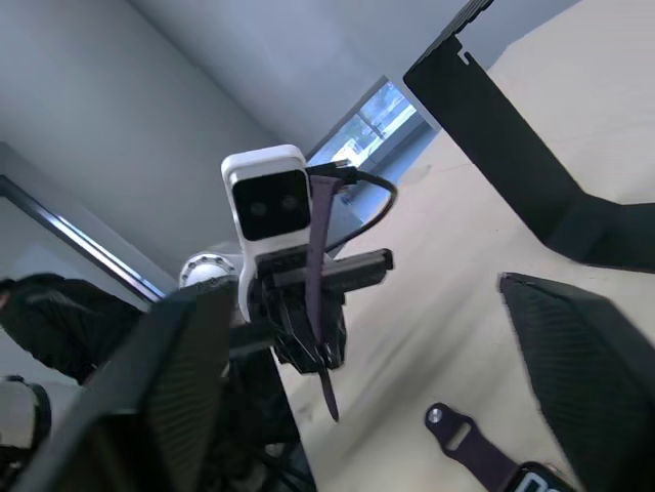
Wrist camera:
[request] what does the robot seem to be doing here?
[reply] handling a watch and its strap
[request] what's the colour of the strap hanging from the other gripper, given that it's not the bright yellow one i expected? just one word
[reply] purple
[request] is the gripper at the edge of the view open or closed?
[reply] it's open, with a wide gap between its two fingers.
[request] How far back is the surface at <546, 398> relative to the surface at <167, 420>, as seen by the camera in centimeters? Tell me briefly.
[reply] Around 2.0 cm, I think.
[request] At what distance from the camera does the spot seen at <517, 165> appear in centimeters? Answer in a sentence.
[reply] The camera is 26.0 cm from the spot seen at <517, 165>.
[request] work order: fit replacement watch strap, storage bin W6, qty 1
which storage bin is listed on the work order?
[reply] bin W6
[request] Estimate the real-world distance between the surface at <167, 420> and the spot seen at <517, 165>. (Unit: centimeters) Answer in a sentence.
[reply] I'd say 25.9 cm.
